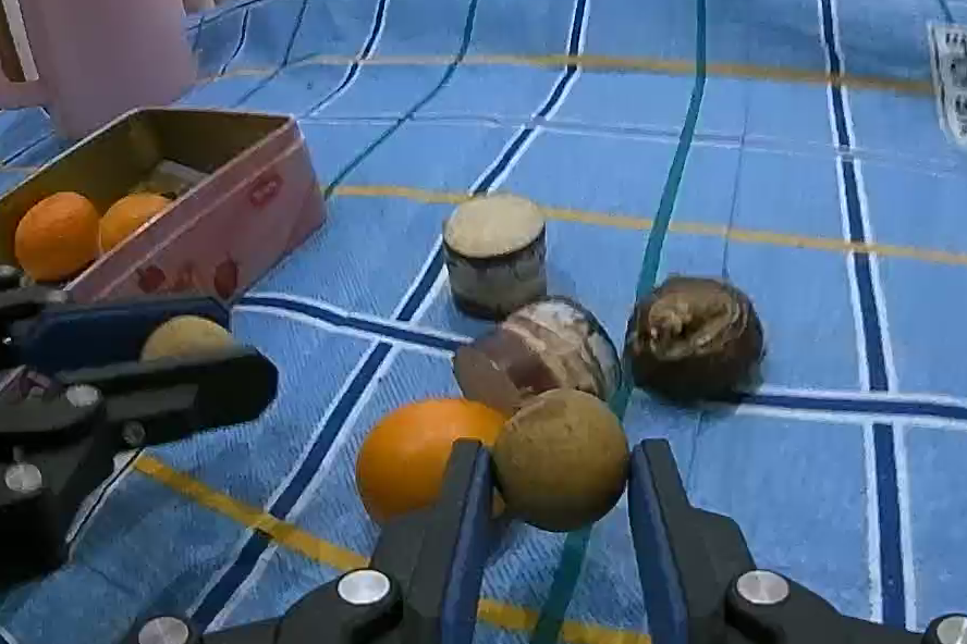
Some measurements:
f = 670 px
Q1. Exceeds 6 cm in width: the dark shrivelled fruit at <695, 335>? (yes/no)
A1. No

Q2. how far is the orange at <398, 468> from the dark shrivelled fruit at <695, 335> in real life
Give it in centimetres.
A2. The distance is about 8.5 cm.

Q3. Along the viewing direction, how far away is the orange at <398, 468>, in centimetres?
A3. About 13.9 cm from the camera.

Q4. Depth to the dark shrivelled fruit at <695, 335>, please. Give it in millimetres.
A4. 176 mm or so.

